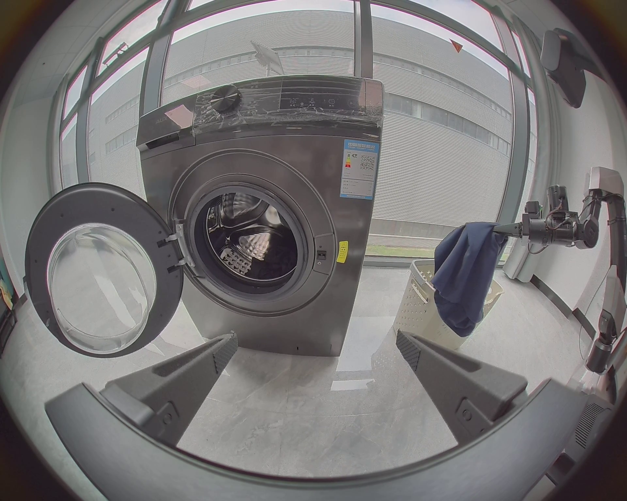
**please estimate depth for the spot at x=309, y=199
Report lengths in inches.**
about 13.2 in

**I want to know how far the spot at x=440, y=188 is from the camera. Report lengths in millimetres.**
about 1027 mm

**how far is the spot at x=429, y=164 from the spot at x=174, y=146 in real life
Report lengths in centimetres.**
about 135.9 cm

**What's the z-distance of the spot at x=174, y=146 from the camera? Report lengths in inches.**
about 11.0 in

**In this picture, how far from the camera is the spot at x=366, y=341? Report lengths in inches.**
about 26.5 in

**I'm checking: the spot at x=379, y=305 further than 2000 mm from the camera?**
no

